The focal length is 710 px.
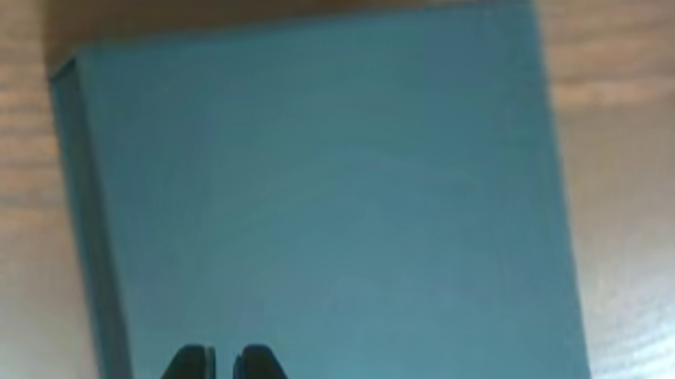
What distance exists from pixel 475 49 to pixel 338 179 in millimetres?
85

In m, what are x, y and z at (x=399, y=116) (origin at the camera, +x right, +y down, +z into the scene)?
(0.023, -0.029, 0.288)

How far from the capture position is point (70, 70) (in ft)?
0.788

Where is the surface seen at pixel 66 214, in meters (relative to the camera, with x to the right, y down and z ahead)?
(-0.121, 0.011, 0.302)

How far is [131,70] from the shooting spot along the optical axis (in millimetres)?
234

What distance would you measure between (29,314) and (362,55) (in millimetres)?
180

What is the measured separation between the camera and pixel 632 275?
477mm

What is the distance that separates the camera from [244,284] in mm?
257

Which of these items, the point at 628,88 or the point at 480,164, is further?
the point at 628,88

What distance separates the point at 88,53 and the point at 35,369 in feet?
0.495

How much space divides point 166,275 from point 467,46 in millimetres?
156

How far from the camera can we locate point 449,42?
299mm

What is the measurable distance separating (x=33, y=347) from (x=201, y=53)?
0.502 ft

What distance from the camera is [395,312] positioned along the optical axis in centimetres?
28.9

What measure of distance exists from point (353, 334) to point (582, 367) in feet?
0.395

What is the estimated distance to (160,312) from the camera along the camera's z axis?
0.241m

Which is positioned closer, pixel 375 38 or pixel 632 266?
pixel 375 38

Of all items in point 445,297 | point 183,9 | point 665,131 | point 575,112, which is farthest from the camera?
point 665,131

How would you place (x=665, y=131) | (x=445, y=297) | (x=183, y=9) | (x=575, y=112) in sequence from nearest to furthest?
(x=445, y=297)
(x=183, y=9)
(x=575, y=112)
(x=665, y=131)

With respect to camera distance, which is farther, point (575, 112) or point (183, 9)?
point (575, 112)

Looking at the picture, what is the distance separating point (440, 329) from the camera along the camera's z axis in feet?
0.987

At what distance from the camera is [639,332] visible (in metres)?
0.479

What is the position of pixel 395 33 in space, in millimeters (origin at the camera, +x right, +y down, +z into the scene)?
(22, -62, 286)
